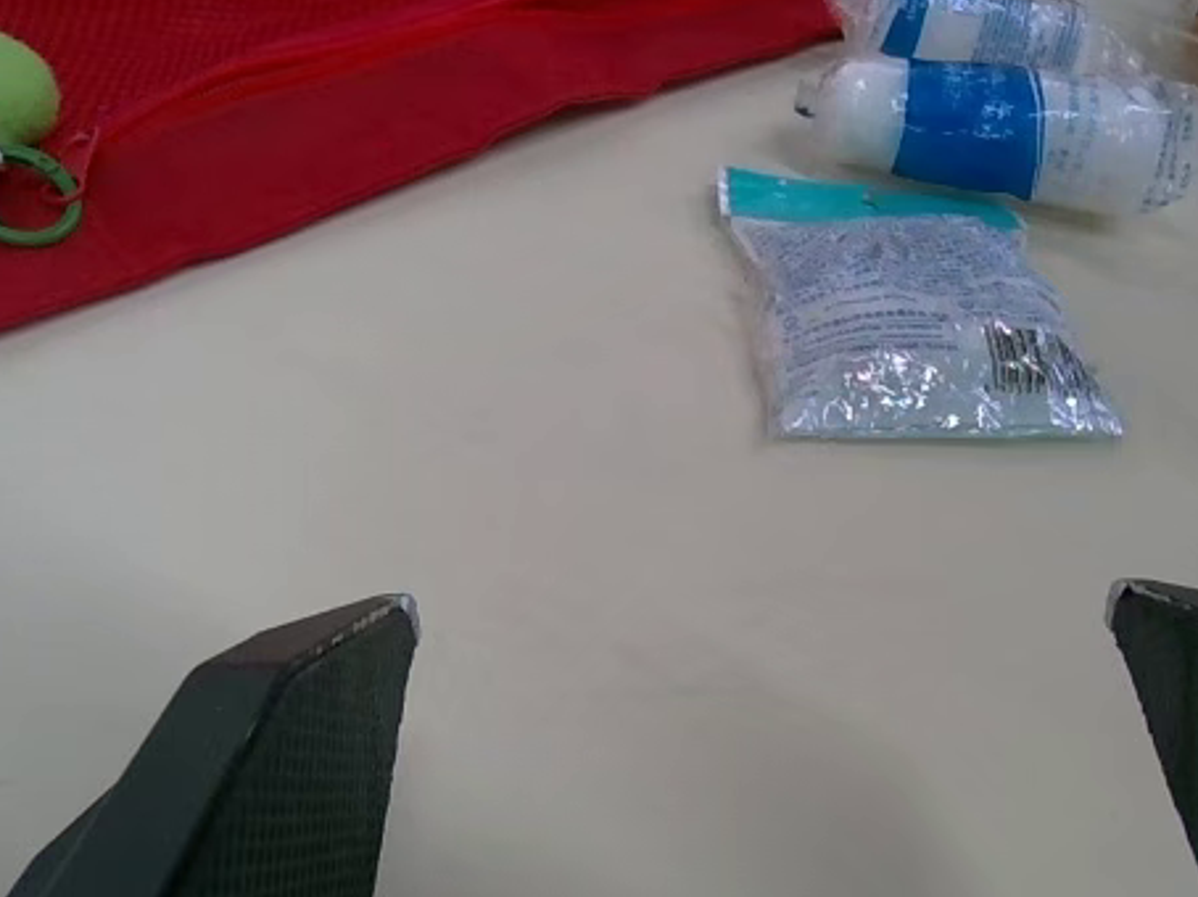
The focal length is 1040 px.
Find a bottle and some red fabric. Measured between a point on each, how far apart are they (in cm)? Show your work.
Bottle: at (1104, 146), depth ≈ 24.2 cm
Red fabric: at (273, 54), depth ≈ 23.8 cm
Difference in the image plane ≈ 19.4 cm
Depth difference = 24.2 − 23.8 = 0.4 cm
Total distance = √(difference in the image plane² + depth difference²) = √(19.4² + 0.4²) = 19.4 cm
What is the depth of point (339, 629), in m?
0.085
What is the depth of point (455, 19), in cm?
25.8
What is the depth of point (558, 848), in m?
0.125
